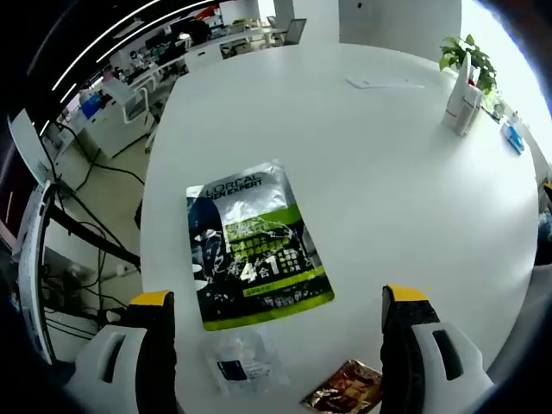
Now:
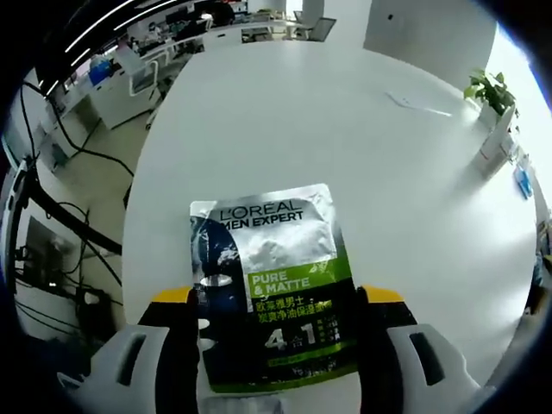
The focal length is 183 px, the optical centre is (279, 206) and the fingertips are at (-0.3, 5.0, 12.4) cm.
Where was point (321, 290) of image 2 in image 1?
[279, 230]
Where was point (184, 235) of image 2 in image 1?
[182, 213]
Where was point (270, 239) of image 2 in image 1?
[240, 200]
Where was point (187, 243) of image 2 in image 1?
[185, 218]
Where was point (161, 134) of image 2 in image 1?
[163, 147]
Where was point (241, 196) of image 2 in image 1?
[221, 178]
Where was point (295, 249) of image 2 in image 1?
[258, 205]
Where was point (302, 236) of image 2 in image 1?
[262, 195]
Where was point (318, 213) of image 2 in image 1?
[273, 179]
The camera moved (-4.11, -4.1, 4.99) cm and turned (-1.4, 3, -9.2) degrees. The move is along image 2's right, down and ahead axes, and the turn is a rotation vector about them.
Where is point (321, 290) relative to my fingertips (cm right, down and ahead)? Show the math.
Match in image 1: (279, 230)
Lens distortion: too large to triangulate
Depth by eye ≈ 11.5 cm
Right of the camera ≈ 2.9 cm
Down from the camera ≈ 5.7 cm
Offset = (right, down, depth) − fingertips = (2.9, 5.7, 11.5) − (-0.3, 5.0, 12.4) = (3.2, 0.7, -0.9) cm
Between the fingers? maybe
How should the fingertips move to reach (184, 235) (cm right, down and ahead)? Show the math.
Match in image 1: (182, 213)
Lens distortion: too large to triangulate
Depth by eye ≈ 13.4 cm
Right of the camera ≈ -7.8 cm
Down from the camera ≈ 2.3 cm
Offset = (right, down, depth) − fingertips = (-7.8, 2.3, 13.4) − (-0.3, 5.0, 12.4) = (-7.5, -2.7, 1.0) cm
Between the fingers? no
